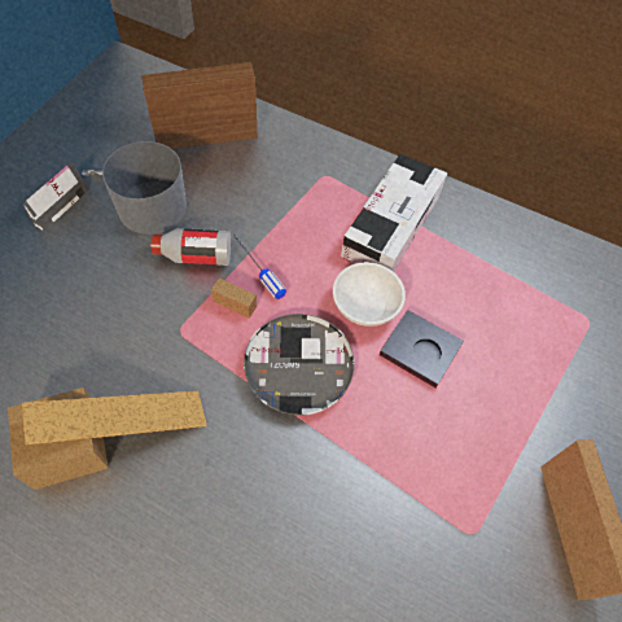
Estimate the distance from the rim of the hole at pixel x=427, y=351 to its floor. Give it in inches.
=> About 0.3 inches.
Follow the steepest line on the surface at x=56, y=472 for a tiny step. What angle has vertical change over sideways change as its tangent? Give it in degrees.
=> About 90 deg.
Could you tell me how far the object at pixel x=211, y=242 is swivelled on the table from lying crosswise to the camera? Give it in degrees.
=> About 2 deg.
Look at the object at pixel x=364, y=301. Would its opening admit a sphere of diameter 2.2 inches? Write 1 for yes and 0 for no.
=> 1
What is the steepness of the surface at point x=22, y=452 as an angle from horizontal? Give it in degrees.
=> About 0 deg.
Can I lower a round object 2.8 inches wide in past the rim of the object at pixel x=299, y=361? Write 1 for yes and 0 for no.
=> 1
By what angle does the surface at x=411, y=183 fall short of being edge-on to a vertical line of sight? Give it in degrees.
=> About 90 deg.
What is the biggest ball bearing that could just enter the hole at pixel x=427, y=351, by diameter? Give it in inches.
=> About 1.5 inches.
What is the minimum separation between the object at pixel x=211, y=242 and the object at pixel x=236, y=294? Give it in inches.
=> About 1.3 inches.
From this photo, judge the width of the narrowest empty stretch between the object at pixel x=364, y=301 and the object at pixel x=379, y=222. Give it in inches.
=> About 0.3 inches.
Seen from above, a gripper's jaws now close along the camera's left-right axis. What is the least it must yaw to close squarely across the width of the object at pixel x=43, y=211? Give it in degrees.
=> About 28 deg.
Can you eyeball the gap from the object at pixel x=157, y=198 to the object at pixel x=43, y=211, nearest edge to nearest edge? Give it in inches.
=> About 2.3 inches.
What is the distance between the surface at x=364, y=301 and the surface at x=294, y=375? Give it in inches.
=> About 5.9 inches.
